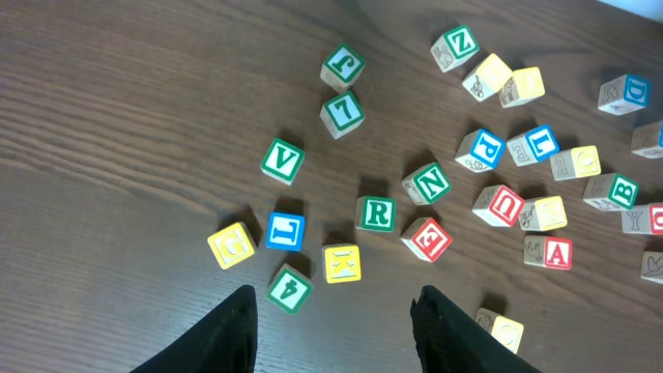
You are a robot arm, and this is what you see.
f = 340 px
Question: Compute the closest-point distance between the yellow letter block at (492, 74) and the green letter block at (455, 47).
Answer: 1.1 centimeters

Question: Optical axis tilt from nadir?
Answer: 9°

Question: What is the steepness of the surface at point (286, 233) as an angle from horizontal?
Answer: 0°

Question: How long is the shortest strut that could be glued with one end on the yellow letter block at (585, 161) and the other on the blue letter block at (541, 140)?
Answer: 1.5 centimeters

